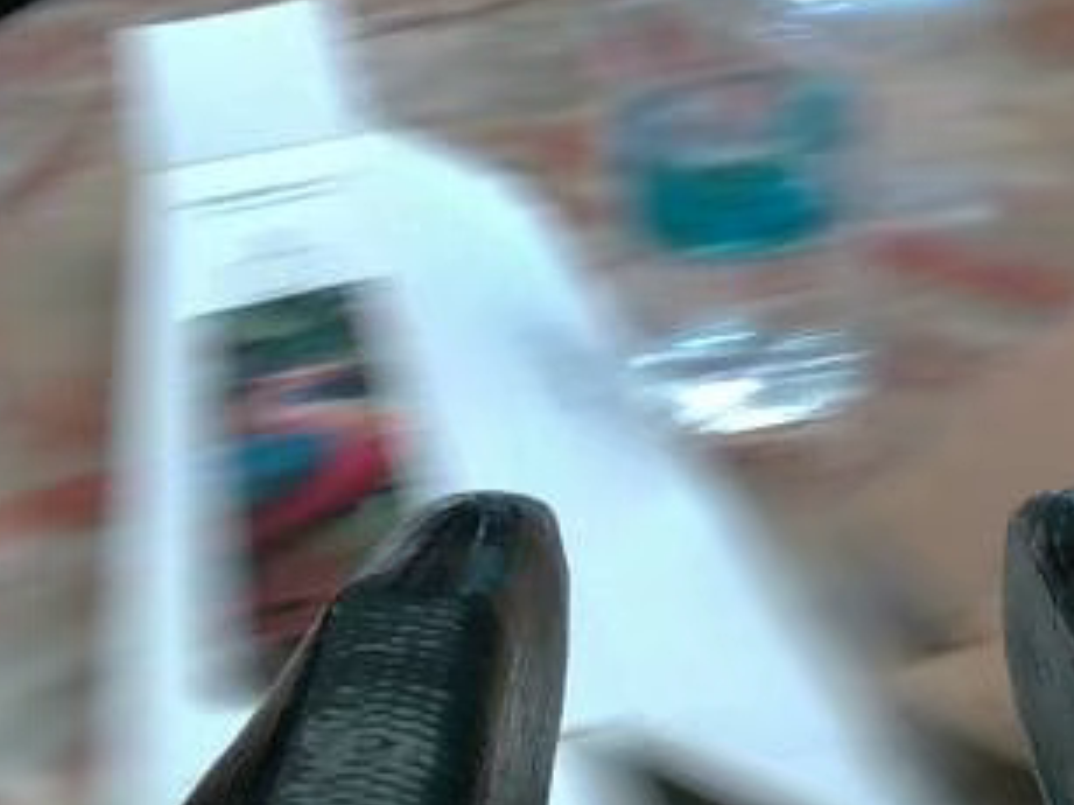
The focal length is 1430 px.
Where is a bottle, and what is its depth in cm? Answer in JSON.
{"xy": [729, 117], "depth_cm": 27.5}
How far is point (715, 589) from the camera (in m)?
0.241
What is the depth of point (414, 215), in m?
0.345
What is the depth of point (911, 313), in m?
0.346
